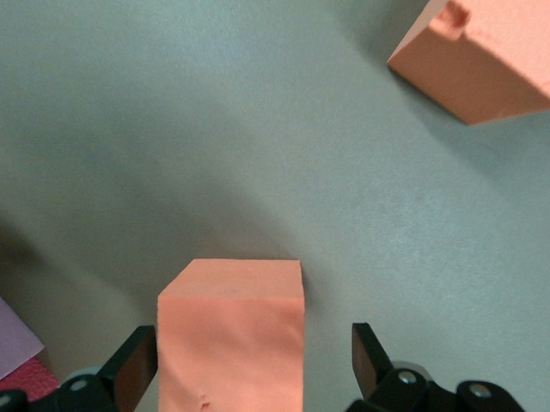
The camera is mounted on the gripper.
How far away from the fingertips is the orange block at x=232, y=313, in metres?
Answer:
Something like 0.04 m.
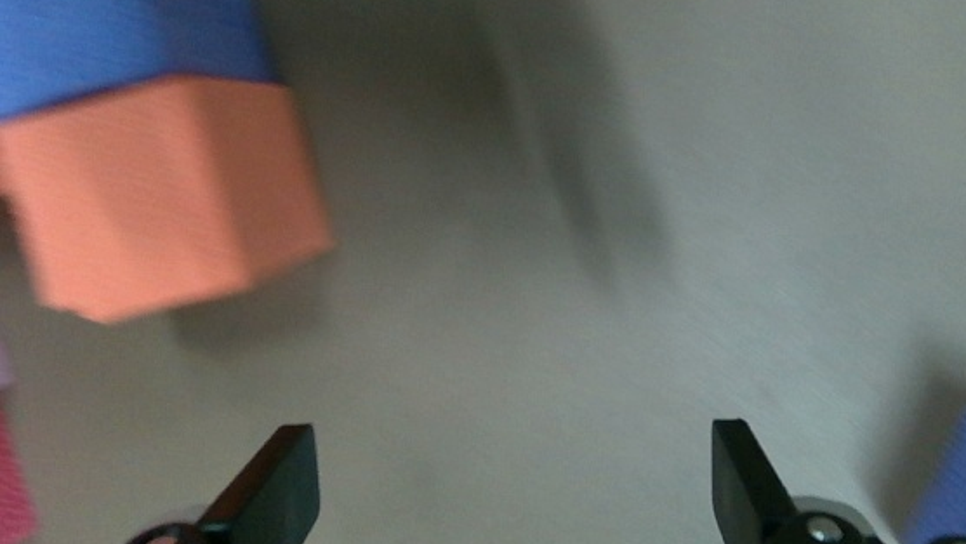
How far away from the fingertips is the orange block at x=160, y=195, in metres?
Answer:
Something like 0.11 m.
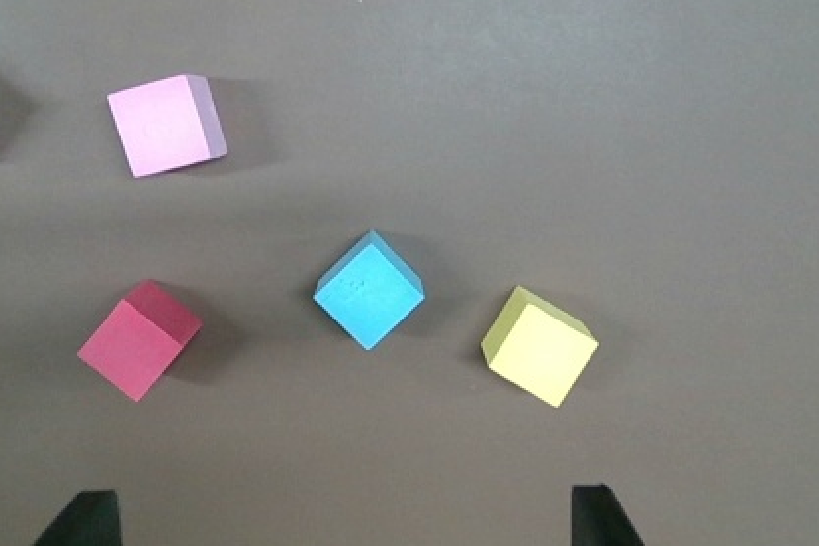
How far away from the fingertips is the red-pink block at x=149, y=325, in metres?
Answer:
Something like 0.45 m.
